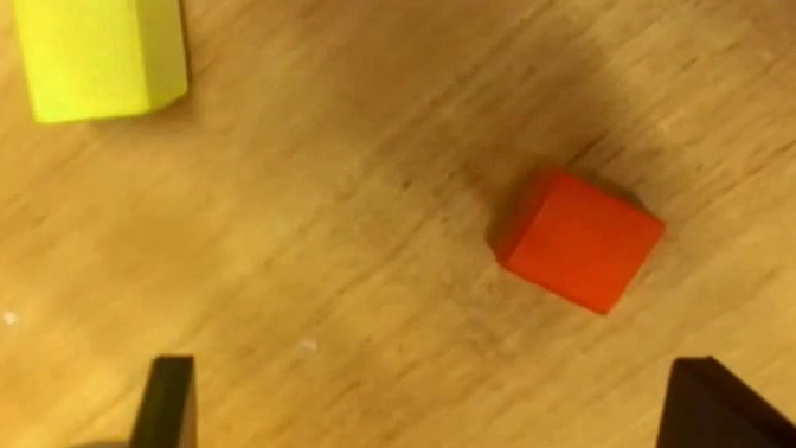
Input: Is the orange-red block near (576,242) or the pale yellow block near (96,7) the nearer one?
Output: pale yellow block
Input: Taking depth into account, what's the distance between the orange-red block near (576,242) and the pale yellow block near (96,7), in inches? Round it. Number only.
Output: 5
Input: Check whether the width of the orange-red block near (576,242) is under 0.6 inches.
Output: No.
